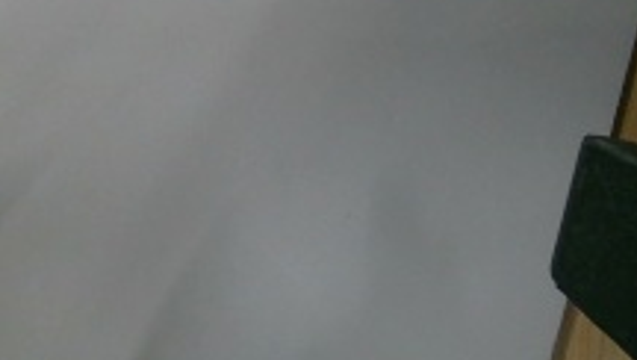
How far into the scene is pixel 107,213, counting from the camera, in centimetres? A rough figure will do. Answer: 16 cm.
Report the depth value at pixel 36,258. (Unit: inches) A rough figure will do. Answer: 6 in.
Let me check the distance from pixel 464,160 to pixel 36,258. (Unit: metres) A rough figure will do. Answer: 0.11 m.
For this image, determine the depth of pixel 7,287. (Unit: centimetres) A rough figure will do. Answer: 14 cm.
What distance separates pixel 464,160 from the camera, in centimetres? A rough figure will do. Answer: 17 cm.
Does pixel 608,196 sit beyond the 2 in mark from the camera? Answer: Yes.
